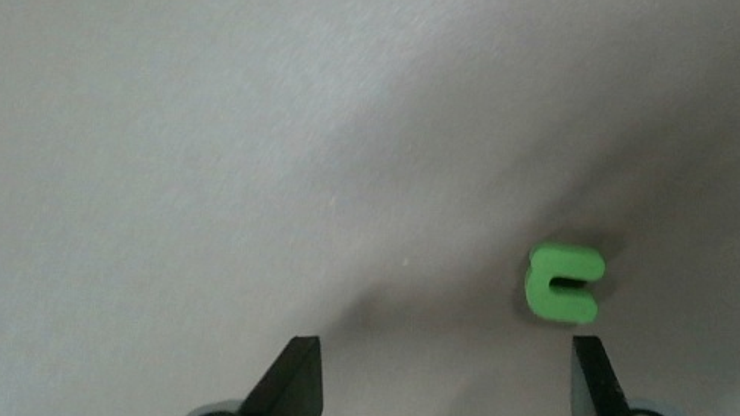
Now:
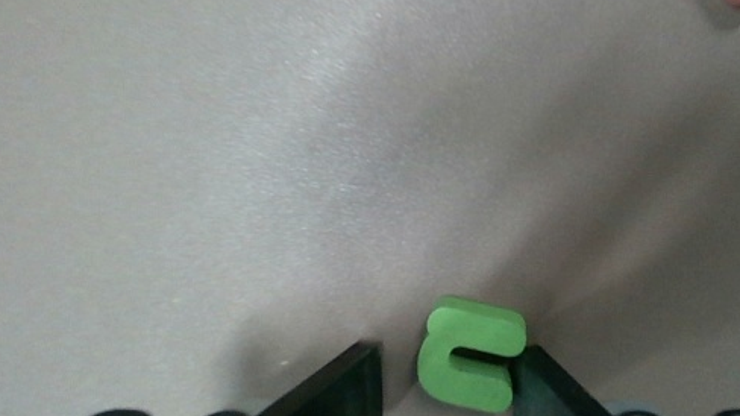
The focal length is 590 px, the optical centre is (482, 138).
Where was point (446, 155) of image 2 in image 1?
[558, 126]
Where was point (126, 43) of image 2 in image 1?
out of view
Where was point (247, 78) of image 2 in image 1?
[422, 42]
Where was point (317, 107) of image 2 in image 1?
[470, 73]
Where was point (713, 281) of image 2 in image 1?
[731, 252]
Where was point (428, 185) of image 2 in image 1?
[540, 146]
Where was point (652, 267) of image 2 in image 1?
[690, 234]
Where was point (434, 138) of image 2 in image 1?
[551, 112]
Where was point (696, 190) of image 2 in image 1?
[732, 184]
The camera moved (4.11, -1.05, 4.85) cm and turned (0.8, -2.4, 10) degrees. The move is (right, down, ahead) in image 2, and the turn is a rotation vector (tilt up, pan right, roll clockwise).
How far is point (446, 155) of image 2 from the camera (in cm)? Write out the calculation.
Match in image 1: (558, 126)
Lens distortion: small
Corrected for the turn = (558, 126) rotated by (-0.8, 2.4, -10) degrees = (581, 119)
Shift in x = 581 − 446 = 135 px
Pixels from centre = 581 − 482 = 99 px
Depth = (focal length × move right − pixels from centre × move ahead) ÷ shift = (590 × 4.11 − 99 × 4.85) ÷ 135 = (2424.9 − 480.15) ÷ 135 = 1944.75 ÷ 135 = 14.4 cm
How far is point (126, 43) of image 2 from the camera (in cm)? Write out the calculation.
Match in image 1: out of view, so can't triangulate
Depth by eye ≈ 14.3 cm
